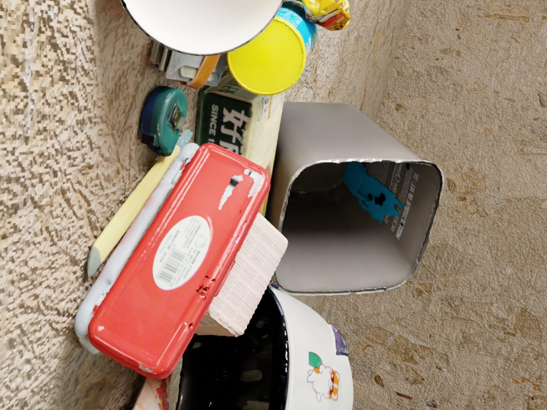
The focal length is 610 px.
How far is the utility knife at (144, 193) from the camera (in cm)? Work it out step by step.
Edge pixels: (189, 130), (86, 274)
Real size across the view ≈ 15.7 cm
Size in the image = √((189 - 86)² + (274 - 130)²) = 177 px
Distance = focal length · real size / size in the image = 610 · 15.7 / 177 = 54.1 cm
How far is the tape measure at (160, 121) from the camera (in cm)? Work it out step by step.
Edge pixels: (177, 88), (156, 153)
Real size across the view ≈ 5.9 cm
Size in the image = √((177 - 156)² + (153 - 88)²) = 68 px
Distance = focal length · real size / size in the image = 610 · 5.9 / 68 = 52.9 cm
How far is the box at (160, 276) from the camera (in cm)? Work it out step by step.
Edge pixels: (233, 152), (112, 359)
Real size across the view ≈ 21.0 cm
Size in the image = √((233 - 112)² + (359 - 152)²) = 240 px
Distance = focal length · real size / size in the image = 610 · 21.0 / 240 = 53.4 cm
